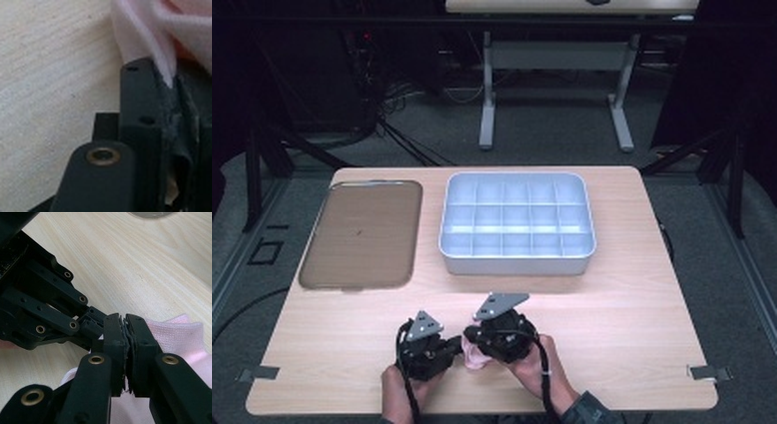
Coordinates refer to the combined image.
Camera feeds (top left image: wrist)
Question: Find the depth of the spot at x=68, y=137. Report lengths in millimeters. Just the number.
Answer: 109

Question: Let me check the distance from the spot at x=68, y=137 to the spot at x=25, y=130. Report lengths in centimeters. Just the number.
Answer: 1.1

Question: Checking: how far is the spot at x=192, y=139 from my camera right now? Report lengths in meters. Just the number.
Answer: 0.066

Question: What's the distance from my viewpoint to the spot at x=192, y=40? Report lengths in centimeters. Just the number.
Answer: 7.8

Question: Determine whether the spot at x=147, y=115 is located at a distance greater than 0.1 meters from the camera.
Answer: Nope.

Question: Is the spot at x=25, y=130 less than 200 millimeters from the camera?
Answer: Yep.

